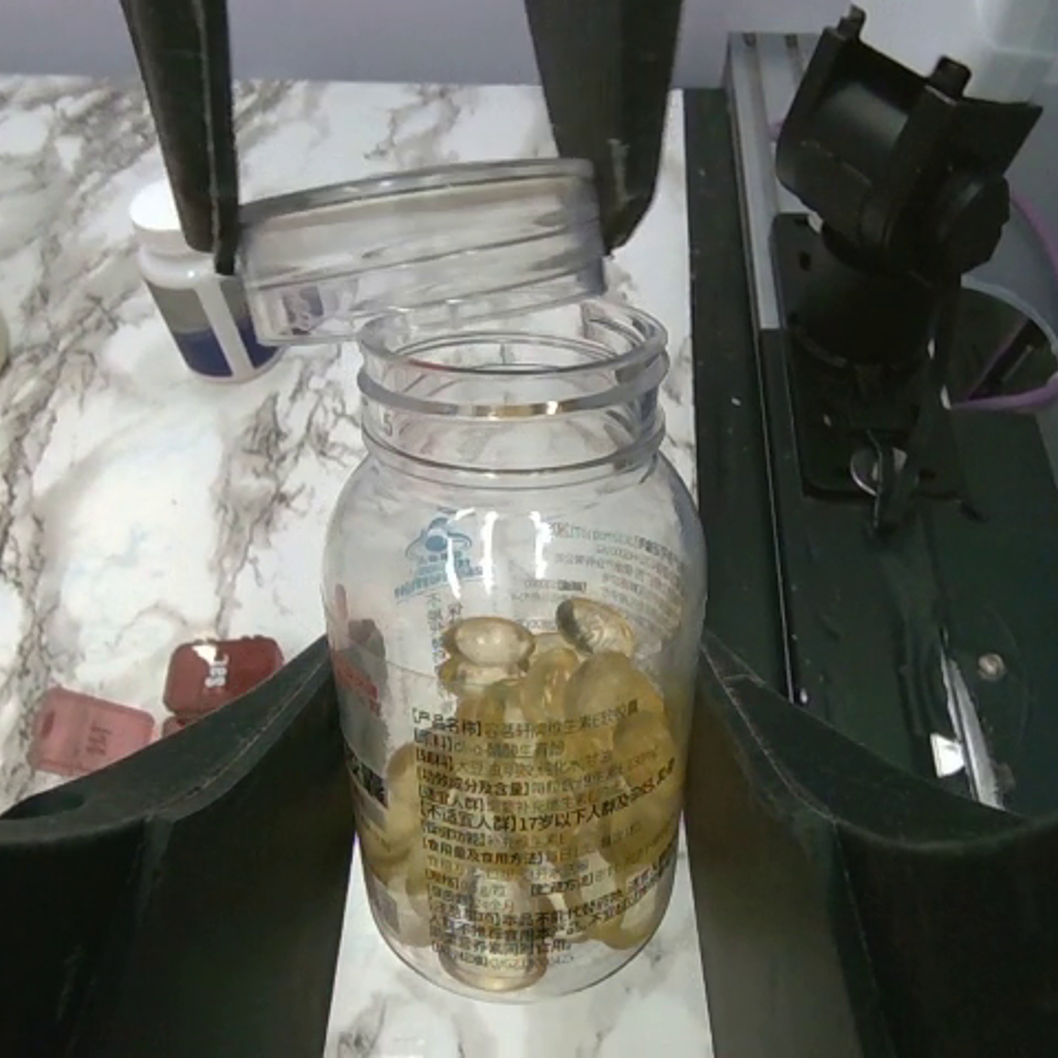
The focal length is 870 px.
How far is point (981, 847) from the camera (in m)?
0.04
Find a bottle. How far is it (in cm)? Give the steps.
Location: (199, 303)
Edges: (142, 192), (244, 379)
Span in the image = √((244 - 142)² + (379 - 192)²) = 213 px
Physical span ≈ 9.3 cm
Depth = focal length × physical span / span in the image = 870 × 9.3 / 213 = 38.0 cm
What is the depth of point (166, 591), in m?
0.36
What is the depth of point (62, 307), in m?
0.46
